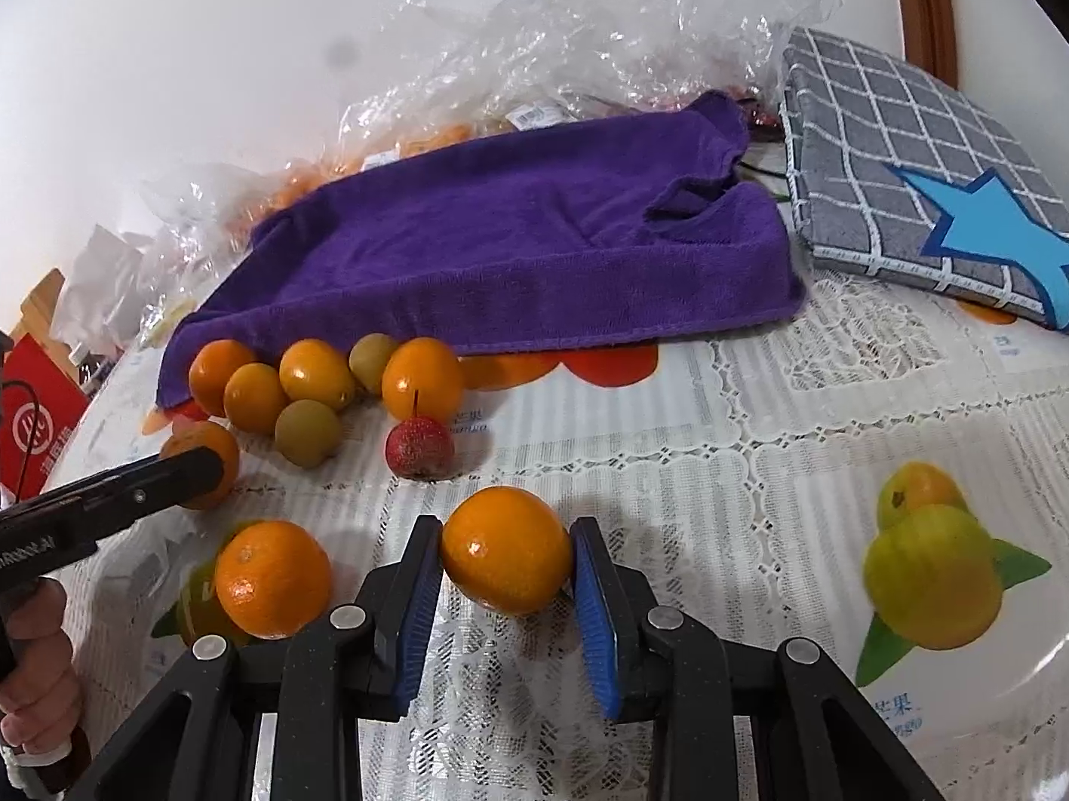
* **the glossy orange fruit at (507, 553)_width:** 3 cm.
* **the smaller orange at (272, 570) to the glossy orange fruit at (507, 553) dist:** 7 cm.
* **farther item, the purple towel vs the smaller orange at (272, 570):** The purple towel.
